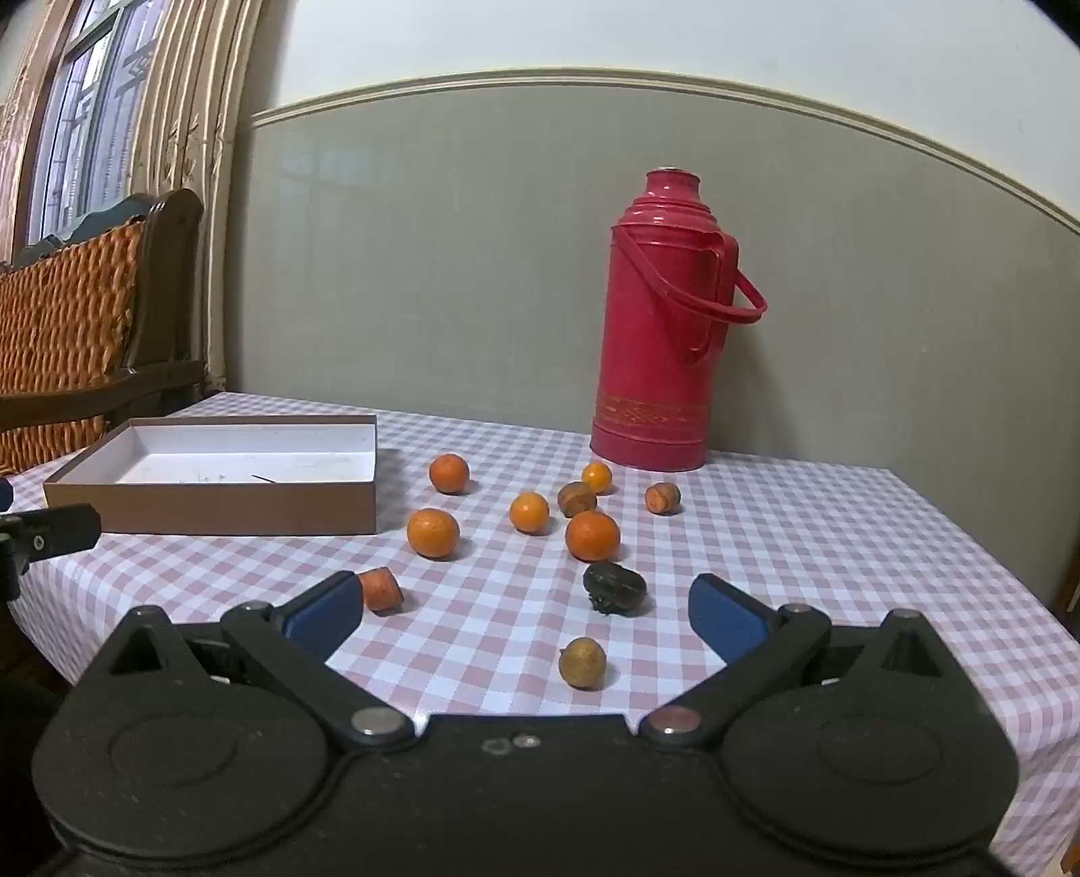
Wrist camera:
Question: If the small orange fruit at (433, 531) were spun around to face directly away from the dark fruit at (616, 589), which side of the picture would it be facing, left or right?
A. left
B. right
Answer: A.

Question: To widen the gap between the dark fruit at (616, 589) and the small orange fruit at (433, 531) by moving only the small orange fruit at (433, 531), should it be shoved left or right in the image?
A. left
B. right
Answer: A.

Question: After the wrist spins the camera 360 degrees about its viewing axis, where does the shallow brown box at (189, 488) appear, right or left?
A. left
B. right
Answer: A.

